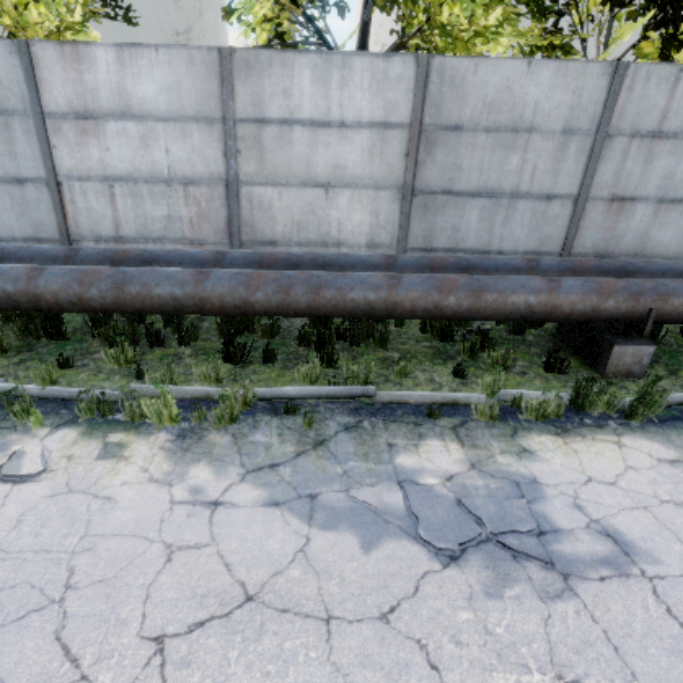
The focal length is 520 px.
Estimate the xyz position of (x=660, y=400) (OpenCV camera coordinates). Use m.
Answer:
(3.75, 0.73, 6.30)

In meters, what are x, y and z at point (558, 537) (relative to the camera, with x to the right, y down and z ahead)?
(1.89, 1.72, 4.46)

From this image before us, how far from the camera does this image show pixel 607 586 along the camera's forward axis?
400 centimetres

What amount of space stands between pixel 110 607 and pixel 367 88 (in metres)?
7.87

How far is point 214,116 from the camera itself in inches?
335

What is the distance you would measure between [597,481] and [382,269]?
152 inches

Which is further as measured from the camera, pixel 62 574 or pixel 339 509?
pixel 339 509

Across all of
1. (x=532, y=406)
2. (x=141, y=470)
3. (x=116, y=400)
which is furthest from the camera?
(x=532, y=406)

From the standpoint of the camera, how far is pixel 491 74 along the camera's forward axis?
27.7 ft

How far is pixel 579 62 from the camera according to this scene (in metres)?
8.47

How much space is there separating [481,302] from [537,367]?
5.07ft

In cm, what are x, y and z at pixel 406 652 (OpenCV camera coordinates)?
(45, 213, 334)

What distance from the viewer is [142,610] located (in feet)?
11.5

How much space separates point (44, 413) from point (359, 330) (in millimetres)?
4297

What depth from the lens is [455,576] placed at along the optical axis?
13.1 feet

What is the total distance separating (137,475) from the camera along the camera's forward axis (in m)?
4.87

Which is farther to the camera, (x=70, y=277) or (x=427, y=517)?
(x=70, y=277)

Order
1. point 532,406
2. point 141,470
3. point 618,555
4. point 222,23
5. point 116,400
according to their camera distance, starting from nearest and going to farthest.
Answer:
point 618,555 → point 141,470 → point 116,400 → point 532,406 → point 222,23

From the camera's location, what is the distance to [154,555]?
3.97 metres

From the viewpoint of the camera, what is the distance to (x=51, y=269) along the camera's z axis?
6408 millimetres

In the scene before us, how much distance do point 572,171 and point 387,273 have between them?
4.31m

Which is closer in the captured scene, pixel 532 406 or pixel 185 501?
pixel 185 501

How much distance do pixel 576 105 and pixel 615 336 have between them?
3751 mm
